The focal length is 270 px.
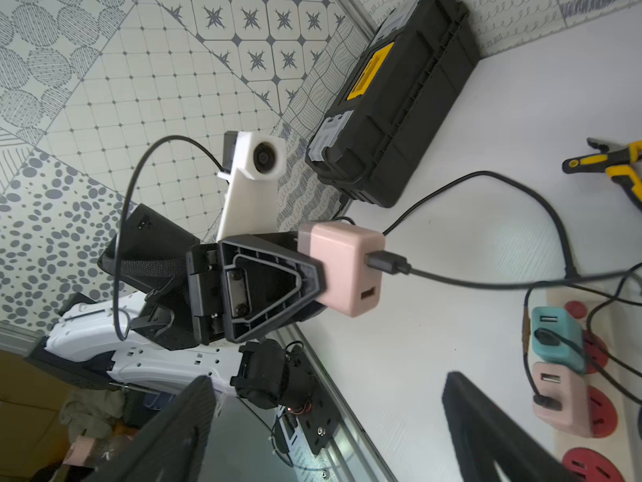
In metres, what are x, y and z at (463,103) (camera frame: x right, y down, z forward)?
(0.307, -0.276, 0.570)

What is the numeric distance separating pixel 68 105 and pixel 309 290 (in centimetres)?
66.8

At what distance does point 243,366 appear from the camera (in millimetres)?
441

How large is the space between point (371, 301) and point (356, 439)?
1.185 feet

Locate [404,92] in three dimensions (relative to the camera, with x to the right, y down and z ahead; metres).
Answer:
(0.165, -0.273, 0.525)

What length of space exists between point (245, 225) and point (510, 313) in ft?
1.061

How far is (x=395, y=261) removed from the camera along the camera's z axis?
0.398 ft

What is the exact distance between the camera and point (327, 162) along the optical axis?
0.546 meters

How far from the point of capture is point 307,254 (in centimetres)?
14.8

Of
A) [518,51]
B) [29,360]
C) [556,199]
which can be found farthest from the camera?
[518,51]

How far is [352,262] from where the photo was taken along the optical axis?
126 millimetres

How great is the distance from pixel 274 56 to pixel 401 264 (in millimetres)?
706

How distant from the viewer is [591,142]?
12.96 inches

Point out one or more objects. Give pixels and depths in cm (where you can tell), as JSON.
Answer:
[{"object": "pink USB adapter", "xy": [343, 266], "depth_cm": 13.0}, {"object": "teal adapter", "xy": [572, 356], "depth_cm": 21.7}, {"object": "black cable", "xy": [488, 286]}]

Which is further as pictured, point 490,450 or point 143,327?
point 143,327

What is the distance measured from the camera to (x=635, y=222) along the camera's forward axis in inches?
10.80

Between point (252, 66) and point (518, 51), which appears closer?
point (518, 51)

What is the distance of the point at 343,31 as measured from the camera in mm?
717
